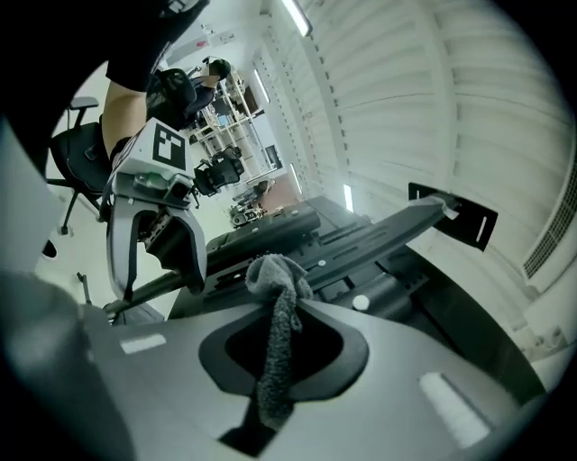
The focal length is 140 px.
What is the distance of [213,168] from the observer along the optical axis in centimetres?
228.8

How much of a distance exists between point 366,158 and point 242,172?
7.245 ft

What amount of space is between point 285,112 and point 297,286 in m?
5.235

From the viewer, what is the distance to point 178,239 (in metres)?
0.145

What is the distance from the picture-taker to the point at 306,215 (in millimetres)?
277

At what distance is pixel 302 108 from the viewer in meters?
2.587

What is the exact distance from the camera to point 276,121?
398.2 centimetres

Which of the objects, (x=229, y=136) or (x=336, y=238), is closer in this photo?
(x=336, y=238)

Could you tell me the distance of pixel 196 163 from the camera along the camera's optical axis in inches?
113.53

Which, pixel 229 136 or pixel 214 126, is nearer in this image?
pixel 214 126

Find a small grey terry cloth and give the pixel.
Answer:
(275, 351)

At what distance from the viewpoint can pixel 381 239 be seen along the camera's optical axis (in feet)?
0.642

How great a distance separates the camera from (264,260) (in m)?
0.108

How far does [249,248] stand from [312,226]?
13.7 centimetres

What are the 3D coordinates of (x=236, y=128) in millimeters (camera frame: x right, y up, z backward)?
(-1780, 3469, -3753)

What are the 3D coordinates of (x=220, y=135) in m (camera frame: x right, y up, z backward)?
(-2.309, 3.208, -3.697)

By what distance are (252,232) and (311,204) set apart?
475 millimetres

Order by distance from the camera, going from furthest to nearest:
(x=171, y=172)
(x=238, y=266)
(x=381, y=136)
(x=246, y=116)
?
(x=246, y=116), (x=381, y=136), (x=238, y=266), (x=171, y=172)
